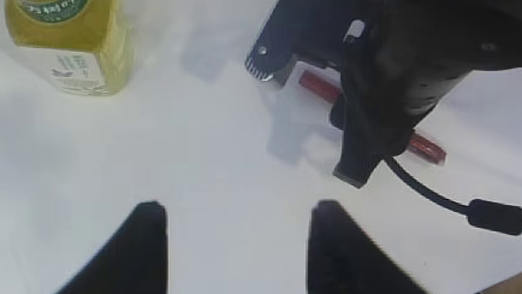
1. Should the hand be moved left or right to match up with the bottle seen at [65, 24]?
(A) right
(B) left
B
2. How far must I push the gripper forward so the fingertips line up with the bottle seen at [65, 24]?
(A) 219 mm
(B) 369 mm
A
